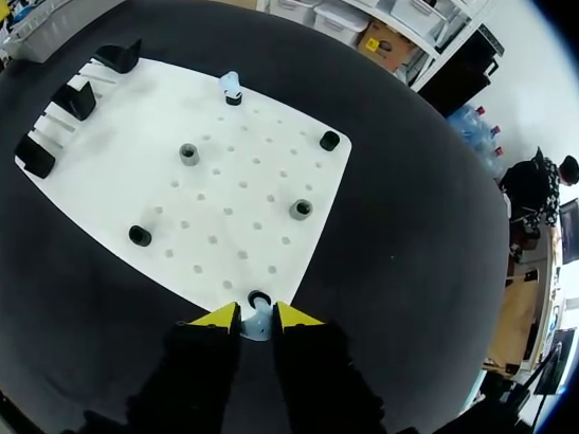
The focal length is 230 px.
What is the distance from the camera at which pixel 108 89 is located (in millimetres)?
128

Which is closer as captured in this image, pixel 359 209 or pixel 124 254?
pixel 124 254

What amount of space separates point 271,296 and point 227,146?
10.3 cm

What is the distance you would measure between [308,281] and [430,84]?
1.753 meters

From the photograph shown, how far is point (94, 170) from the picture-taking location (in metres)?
0.113

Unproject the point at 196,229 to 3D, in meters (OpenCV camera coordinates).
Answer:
(-0.056, 0.007, 0.126)

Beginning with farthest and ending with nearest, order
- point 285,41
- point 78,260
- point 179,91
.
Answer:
point 285,41 > point 179,91 > point 78,260

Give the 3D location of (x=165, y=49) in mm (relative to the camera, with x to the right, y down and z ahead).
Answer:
(-125, -185, 162)

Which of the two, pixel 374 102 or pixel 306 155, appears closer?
pixel 306 155

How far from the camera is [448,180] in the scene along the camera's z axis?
0.213 m

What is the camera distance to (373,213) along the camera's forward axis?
170mm

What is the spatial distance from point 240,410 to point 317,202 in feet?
0.516

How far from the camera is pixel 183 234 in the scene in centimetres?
12.4

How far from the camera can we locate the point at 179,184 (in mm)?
129

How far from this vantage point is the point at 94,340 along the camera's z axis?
9.3cm

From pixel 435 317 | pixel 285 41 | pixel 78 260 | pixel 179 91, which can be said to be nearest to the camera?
pixel 78 260

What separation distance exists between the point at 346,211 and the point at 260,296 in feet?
0.289

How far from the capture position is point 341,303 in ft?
0.479

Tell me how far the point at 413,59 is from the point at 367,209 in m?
2.014

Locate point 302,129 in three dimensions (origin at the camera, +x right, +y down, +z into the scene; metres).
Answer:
(0.011, -0.067, 0.163)

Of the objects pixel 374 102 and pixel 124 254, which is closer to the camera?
pixel 124 254

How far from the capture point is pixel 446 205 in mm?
201

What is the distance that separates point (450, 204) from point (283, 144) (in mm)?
196
